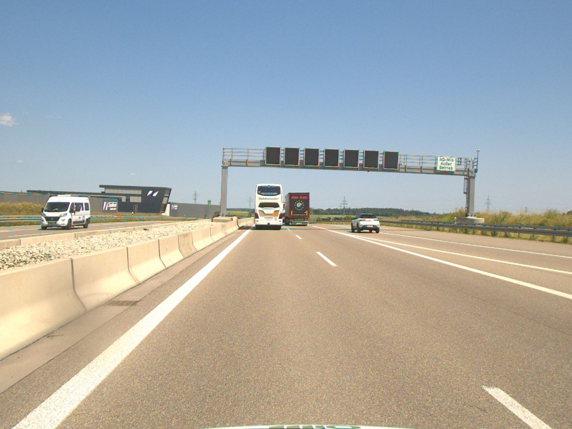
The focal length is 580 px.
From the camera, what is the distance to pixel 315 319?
821 centimetres

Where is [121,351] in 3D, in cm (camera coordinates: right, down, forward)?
(-178, 141, 625)

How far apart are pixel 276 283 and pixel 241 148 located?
4338 centimetres

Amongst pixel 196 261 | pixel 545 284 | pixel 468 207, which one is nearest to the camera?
pixel 545 284

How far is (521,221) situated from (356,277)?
115ft

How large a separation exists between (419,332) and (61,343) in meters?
4.39

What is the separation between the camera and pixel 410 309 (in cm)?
914

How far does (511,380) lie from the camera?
5395 mm

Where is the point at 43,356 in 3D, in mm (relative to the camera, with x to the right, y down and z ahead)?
(-2558, 1425, 6075)

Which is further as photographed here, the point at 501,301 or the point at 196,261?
the point at 196,261

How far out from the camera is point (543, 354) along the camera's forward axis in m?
6.30

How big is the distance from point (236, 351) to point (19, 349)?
7.82 feet

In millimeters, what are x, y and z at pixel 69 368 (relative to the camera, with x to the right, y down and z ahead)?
(-2095, 1424, 5599)

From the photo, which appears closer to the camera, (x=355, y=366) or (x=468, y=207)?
(x=355, y=366)

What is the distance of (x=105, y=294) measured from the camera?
9.80 meters

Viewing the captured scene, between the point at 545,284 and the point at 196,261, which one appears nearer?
the point at 545,284

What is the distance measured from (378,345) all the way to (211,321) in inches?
100

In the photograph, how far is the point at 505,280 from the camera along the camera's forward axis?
1320 cm

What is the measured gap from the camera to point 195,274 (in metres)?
14.1

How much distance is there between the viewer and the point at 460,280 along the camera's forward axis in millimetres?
13251

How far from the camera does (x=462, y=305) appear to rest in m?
9.64

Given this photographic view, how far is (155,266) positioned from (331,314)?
22.8 feet

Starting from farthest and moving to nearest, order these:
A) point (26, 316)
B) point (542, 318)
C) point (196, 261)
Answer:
1. point (196, 261)
2. point (542, 318)
3. point (26, 316)
